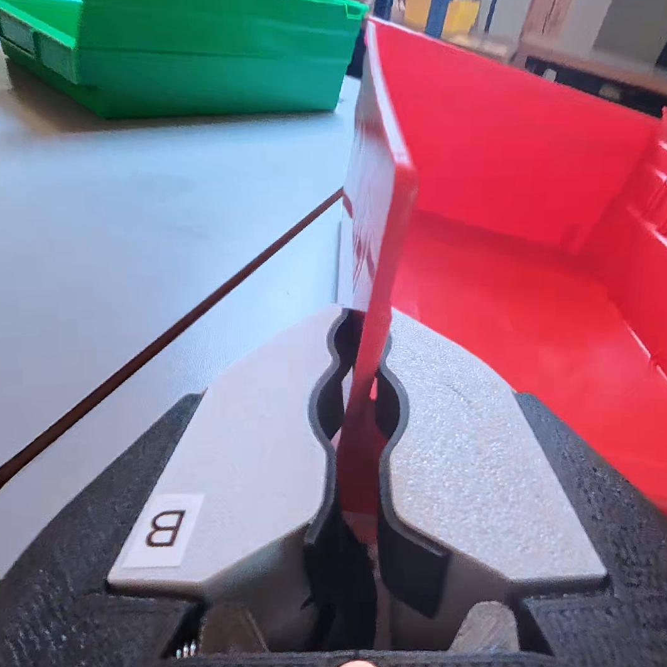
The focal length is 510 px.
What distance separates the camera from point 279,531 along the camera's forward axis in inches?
2.91

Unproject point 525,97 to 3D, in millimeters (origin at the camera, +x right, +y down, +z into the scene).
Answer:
(127, -154, 328)

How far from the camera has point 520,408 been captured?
0.310 ft

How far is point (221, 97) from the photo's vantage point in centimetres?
46.9

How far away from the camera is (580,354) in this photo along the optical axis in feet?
0.877

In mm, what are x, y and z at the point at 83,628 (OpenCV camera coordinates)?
(-29, 35, 61)

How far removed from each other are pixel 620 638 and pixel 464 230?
0.337m

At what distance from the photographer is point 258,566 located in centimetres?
7.0

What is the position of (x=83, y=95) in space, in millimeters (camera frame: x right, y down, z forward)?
(-191, -183, 409)

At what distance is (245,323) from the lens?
23.8cm

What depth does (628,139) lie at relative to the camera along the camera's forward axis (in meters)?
0.333

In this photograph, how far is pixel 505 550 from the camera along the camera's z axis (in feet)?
0.221

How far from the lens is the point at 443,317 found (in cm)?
26.6
